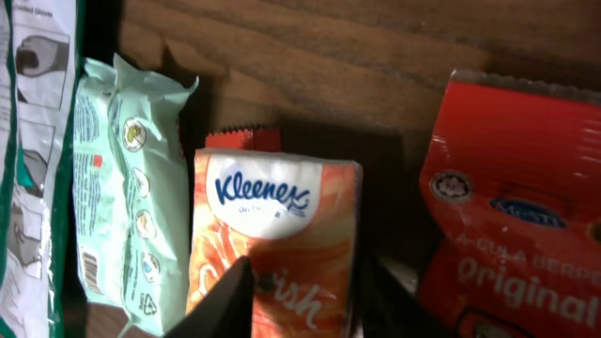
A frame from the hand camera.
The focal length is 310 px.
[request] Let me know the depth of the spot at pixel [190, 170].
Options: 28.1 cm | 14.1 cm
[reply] 14.1 cm
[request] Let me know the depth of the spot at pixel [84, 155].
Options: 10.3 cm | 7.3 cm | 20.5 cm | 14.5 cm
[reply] 14.5 cm
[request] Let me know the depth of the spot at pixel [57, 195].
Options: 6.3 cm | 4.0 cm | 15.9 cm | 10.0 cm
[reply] 15.9 cm
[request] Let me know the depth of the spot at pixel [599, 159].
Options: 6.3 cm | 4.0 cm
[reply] 6.3 cm
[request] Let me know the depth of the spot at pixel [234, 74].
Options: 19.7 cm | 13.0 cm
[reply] 13.0 cm
